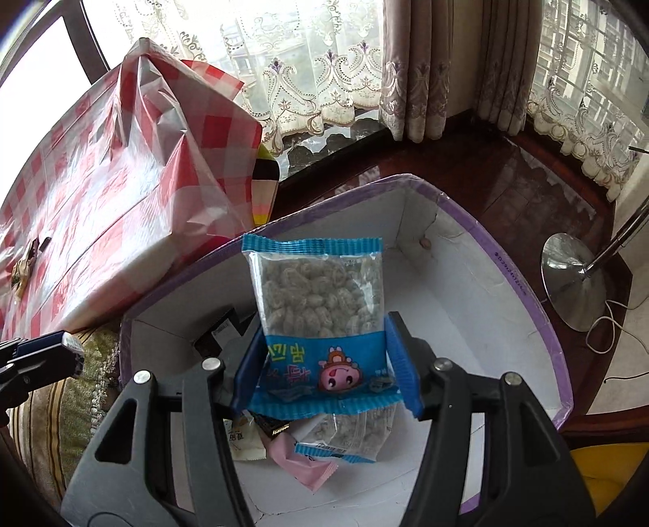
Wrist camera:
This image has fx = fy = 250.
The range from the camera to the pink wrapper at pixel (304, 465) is 165 mm.
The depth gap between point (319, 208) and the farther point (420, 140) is 758 mm.
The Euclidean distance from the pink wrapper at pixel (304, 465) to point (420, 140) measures 1126 mm.
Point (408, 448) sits 183 mm from the camera.
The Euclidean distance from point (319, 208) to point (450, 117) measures 1312 mm.
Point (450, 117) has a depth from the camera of 1089 mm.
